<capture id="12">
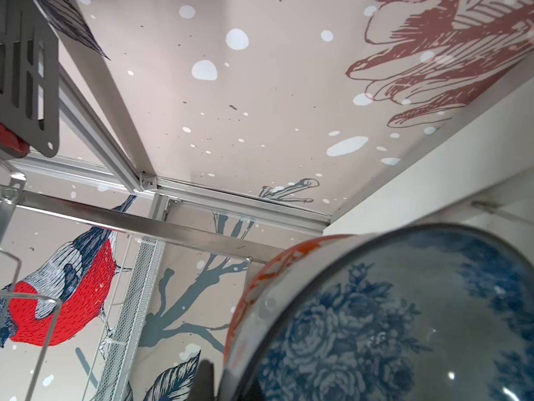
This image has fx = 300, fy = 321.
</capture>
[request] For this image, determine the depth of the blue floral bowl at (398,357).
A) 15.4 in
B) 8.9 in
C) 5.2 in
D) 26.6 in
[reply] C
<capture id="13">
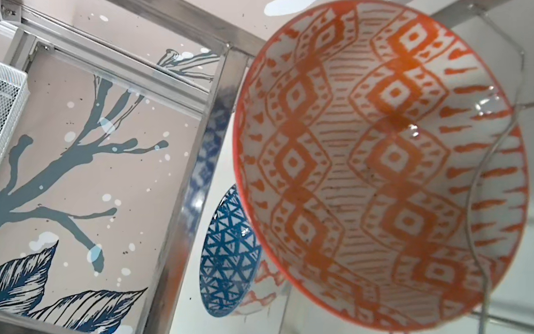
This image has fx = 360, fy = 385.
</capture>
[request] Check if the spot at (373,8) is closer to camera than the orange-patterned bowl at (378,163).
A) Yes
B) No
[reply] A
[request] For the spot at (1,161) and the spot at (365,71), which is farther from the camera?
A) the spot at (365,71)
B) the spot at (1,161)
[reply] B
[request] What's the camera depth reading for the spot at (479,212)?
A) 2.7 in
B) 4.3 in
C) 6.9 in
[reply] C
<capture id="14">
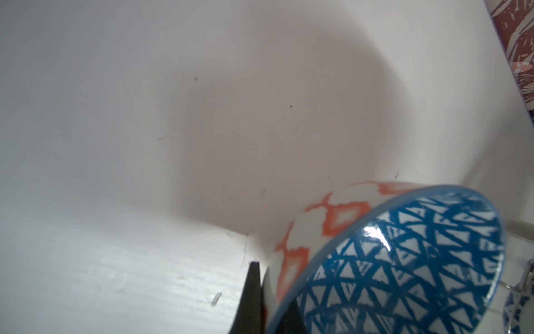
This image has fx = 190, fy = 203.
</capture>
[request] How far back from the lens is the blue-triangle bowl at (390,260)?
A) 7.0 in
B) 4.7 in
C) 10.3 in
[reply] B
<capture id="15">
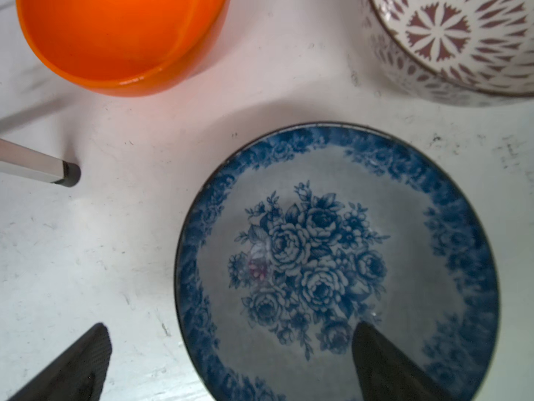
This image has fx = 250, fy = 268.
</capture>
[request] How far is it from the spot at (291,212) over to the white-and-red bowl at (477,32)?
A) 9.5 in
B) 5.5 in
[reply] B
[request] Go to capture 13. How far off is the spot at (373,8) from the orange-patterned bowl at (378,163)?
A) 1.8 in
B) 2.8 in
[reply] B
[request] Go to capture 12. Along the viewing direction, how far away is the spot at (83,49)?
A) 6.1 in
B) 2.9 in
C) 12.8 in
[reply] C
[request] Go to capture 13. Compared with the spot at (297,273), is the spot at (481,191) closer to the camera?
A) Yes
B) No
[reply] B
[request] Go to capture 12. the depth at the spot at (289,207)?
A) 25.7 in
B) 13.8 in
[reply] A
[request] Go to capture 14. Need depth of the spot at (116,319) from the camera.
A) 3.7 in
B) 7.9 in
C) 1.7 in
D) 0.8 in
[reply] A
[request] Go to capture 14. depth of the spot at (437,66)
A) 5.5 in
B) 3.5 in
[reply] A
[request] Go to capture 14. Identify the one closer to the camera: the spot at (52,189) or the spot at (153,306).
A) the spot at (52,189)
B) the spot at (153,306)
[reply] A
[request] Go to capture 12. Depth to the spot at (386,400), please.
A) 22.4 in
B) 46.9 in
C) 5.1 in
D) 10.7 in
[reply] C
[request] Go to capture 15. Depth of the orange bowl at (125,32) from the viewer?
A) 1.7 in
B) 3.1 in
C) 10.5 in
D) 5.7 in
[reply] D
